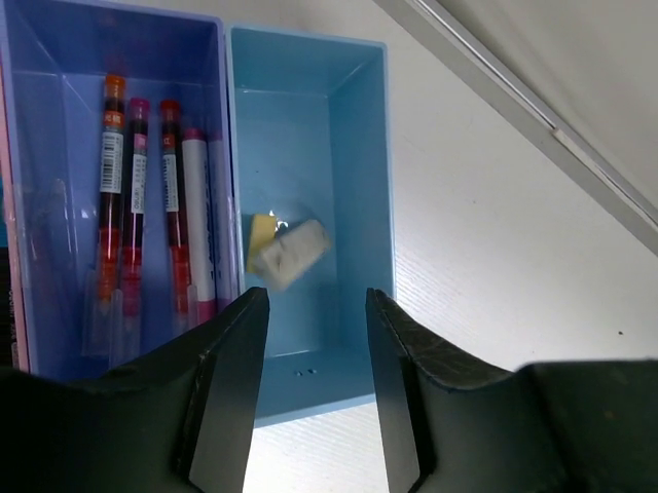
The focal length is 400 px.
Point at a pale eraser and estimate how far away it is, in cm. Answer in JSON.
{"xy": [291, 254], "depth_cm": 22.9}
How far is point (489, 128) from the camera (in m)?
0.30
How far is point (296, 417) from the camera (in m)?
0.17
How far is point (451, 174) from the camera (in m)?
0.29
